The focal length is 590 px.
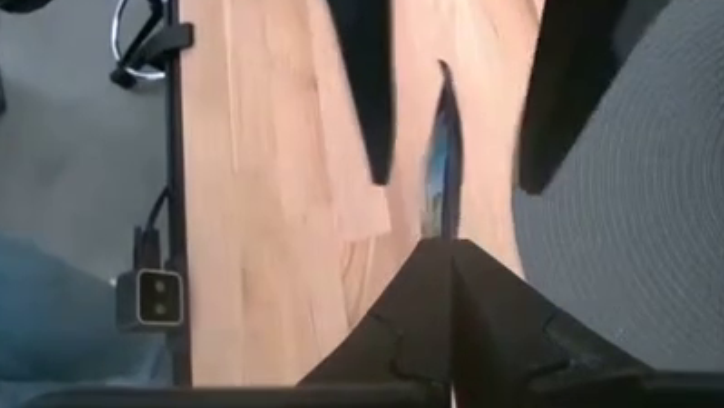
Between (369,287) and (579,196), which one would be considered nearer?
(579,196)

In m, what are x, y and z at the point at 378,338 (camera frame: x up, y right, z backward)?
(-0.015, 0.002, -0.069)

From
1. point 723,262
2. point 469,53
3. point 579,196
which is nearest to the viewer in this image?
point 723,262

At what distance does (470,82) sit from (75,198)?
179.2 cm

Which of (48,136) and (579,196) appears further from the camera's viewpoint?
(48,136)

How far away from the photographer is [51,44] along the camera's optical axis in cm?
218.4

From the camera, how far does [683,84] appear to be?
13.72 inches

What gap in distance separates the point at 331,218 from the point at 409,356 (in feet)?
1.285

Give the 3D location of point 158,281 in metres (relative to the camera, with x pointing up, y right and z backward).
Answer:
(-0.062, -0.162, -0.483)

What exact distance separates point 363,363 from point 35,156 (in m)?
2.310

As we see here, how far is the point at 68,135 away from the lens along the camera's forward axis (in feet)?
6.577

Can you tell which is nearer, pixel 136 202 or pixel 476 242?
pixel 476 242

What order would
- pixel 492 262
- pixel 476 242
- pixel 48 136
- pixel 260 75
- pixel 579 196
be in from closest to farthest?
pixel 492 262
pixel 579 196
pixel 476 242
pixel 260 75
pixel 48 136

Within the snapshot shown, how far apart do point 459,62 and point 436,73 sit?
19 mm

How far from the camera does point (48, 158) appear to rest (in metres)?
2.034

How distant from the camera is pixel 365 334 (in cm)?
6.9

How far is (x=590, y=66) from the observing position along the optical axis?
119 mm

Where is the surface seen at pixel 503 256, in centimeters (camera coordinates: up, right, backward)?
(-3.4, 9.3, -38.4)

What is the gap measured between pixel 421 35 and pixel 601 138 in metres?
0.161

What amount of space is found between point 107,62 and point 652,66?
1.963m

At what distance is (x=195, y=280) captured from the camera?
50.9cm

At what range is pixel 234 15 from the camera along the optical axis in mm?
555

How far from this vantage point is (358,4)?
0.113m
